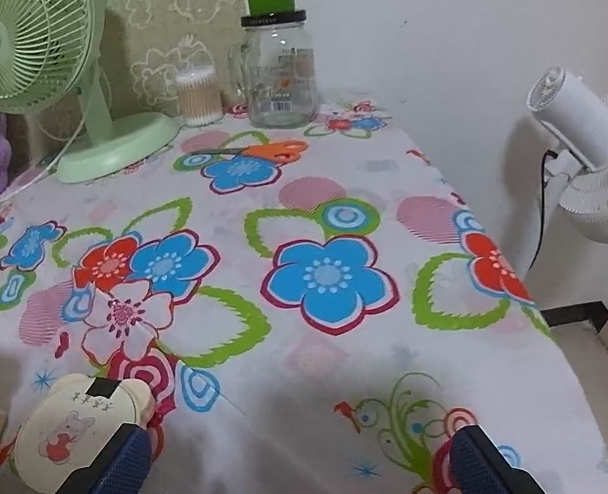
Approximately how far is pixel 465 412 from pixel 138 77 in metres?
0.58

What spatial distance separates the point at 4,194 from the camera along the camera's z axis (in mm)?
438

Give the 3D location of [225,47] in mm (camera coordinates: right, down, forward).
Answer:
(-108, -294, 492)

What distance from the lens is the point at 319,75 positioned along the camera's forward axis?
0.54 metres

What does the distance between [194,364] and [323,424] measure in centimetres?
7.5

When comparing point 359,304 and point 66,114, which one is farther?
point 66,114

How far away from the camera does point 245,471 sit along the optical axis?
0.458 feet

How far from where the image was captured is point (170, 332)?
204 mm

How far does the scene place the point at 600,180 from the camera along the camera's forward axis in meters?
0.44

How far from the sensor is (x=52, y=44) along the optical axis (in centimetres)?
26.6

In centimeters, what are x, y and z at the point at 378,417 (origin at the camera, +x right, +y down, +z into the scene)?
(3.4, 7.5, 15.7)

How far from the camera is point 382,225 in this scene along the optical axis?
0.27 meters

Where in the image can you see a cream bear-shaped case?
(67, 437)

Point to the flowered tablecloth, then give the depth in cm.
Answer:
(340,332), 19.7 cm

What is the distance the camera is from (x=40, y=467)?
0.12m

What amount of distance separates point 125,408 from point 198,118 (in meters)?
0.41

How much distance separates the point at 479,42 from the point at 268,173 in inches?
17.64

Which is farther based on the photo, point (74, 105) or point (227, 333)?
point (74, 105)

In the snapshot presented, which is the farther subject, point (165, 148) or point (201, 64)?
point (201, 64)
